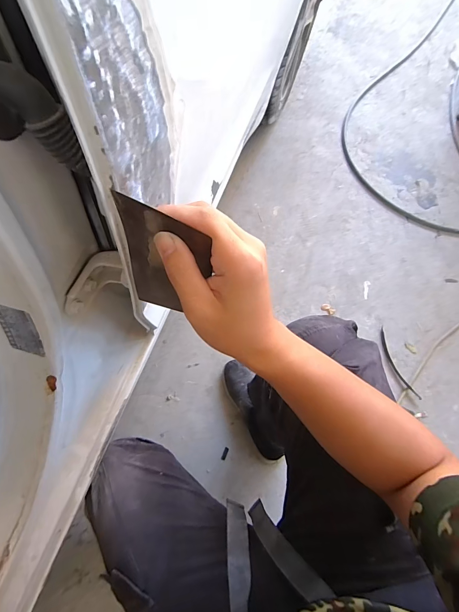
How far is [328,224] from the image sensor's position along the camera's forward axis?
3.632ft

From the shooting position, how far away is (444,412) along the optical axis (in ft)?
3.044

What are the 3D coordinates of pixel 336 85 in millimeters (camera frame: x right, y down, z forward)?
(429, -894, 1359)

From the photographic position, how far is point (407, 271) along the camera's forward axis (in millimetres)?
1093

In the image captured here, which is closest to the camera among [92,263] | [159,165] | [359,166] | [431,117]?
[159,165]

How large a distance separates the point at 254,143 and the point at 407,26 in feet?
3.659

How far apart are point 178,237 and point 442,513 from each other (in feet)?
1.003

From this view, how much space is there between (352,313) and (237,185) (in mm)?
562

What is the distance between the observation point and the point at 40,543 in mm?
455

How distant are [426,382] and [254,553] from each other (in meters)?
0.736

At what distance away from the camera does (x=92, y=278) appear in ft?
1.250

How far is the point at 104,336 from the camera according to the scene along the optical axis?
483 mm

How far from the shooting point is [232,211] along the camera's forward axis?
101.4cm

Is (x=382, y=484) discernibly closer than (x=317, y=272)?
Yes

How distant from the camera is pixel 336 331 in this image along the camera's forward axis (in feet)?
1.365

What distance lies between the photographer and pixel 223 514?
51.6 cm

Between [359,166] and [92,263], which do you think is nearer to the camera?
[92,263]

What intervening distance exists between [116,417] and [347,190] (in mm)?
1061

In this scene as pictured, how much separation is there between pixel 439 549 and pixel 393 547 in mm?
181

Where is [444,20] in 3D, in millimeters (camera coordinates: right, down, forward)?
(1018, -1352, 1622)

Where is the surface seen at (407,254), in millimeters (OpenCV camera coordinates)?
(593, -172, 1108)

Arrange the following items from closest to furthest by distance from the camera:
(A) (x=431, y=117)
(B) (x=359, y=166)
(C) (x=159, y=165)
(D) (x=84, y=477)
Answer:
(C) (x=159, y=165), (D) (x=84, y=477), (B) (x=359, y=166), (A) (x=431, y=117)

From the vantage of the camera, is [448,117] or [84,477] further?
[448,117]
